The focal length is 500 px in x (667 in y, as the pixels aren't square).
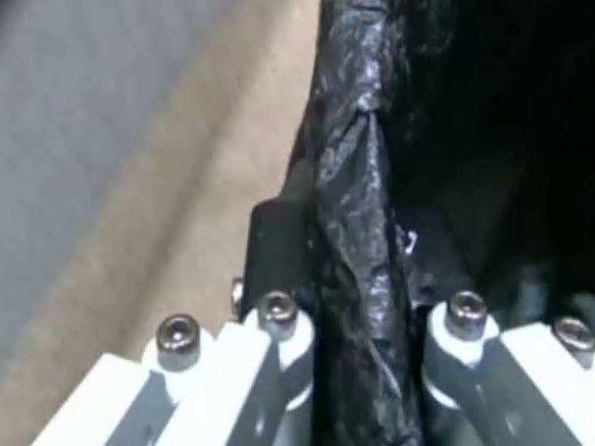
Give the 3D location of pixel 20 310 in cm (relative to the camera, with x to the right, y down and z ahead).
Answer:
(-19.0, 4.5, 34.0)

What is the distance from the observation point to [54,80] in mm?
300

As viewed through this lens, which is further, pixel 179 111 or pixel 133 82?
pixel 179 111

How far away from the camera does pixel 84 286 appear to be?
37.6 cm

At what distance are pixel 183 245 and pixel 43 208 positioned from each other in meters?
0.107

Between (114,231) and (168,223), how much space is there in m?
0.042

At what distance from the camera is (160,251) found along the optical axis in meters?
0.397

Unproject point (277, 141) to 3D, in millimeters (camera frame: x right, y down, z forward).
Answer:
(-17, -52, 422)

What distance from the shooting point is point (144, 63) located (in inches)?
14.82

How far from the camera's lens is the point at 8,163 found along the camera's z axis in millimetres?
291

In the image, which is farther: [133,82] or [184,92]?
[184,92]

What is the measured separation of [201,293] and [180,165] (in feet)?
0.291

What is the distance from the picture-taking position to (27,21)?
0.266 m

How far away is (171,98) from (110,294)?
0.133 meters

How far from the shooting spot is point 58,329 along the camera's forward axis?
366mm

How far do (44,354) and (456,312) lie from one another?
0.350 meters

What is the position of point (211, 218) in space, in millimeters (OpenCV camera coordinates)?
(-69, -3, 403)

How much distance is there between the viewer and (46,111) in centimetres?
30.4

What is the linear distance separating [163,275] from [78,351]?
75mm

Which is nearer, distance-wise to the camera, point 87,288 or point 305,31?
point 87,288

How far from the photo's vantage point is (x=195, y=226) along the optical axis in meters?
0.403
